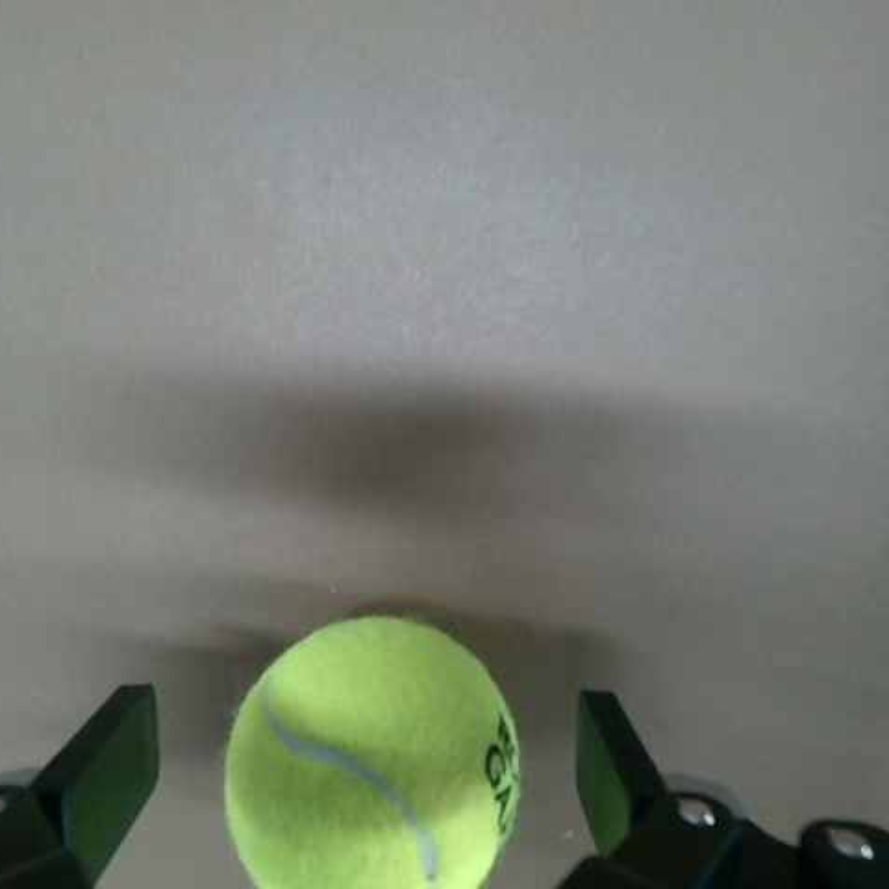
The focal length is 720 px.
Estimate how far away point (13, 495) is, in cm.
19.1
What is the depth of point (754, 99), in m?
0.171
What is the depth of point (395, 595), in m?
0.191
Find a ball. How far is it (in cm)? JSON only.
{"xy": [373, 758], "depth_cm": 14.3}
